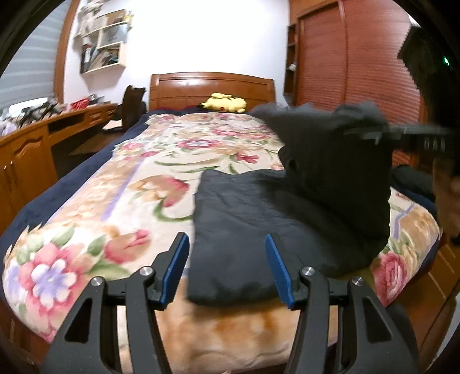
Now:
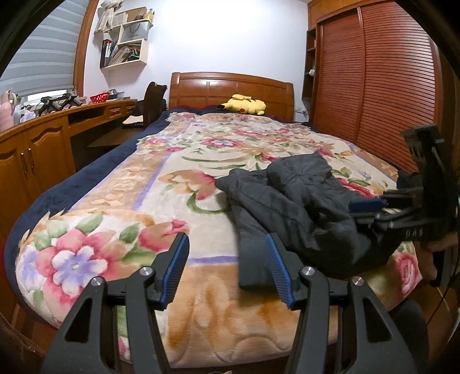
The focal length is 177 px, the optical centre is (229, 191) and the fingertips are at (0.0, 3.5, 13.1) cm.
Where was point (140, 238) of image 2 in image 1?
[106, 250]
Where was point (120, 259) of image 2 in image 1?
[87, 271]
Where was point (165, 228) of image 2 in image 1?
[128, 239]
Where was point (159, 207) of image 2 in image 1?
[126, 217]
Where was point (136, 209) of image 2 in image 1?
[104, 220]
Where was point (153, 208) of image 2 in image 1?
[120, 218]
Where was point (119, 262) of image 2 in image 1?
[86, 275]
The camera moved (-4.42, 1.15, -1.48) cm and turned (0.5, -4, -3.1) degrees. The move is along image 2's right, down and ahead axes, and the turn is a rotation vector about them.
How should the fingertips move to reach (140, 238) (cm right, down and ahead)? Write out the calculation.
Match in image 1: (106, 250)
Lens distortion: too large to triangulate
Estimated depth ≈ 24.3 cm
Right of the camera ≈ -13.7 cm
Down from the camera ≈ 7.2 cm
From the fingertips = (right, down, depth) - fingertips = (-13.7, 7.2, 24.3) - (0.0, 3.5, 13.1) = (-13.7, 3.7, 11.2) cm
If I closed now, would that point be between the fingertips? no
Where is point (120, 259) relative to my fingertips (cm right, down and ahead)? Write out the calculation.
Match in image 1: (87, 271)
Lens distortion: too large to triangulate
Estimated depth ≈ 19.9 cm
Right of the camera ≈ -15.1 cm
Down from the camera ≈ 9.4 cm
From the fingertips = (right, down, depth) - fingertips = (-15.1, 9.4, 19.9) - (0.0, 3.5, 13.1) = (-15.1, 5.9, 6.8) cm
If I closed now, would that point be between the fingertips? no
